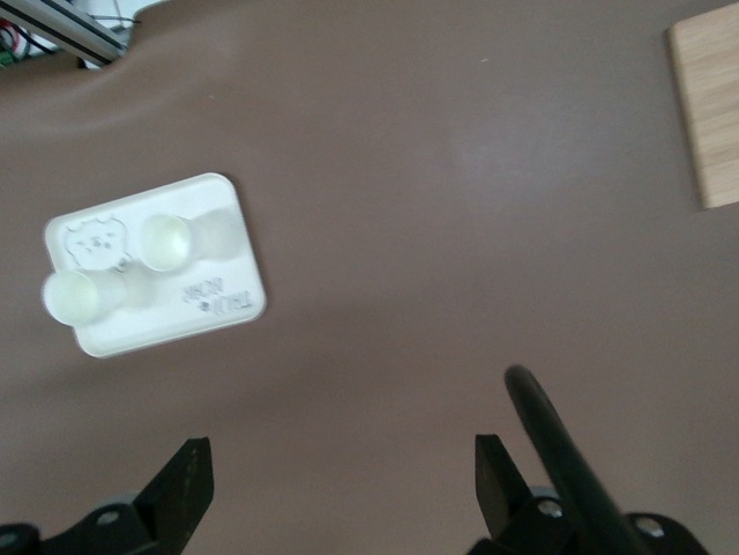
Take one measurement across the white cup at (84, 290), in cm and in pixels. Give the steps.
Actual size: about 7.1 cm
Opposite edges: (84, 271), (84, 323)
Size in pixels = 323 - 271 = 52 px
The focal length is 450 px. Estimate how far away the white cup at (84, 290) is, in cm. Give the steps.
Depth = focal length * actual size / size in pixels = 450 * 7.1 / 52 = 61.4 cm
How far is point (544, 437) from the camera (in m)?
0.121
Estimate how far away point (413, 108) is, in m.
0.613
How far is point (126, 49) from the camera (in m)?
0.634
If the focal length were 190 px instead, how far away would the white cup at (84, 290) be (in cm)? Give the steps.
Depth = focal length * actual size / size in pixels = 190 * 7.1 / 52 = 25.9 cm
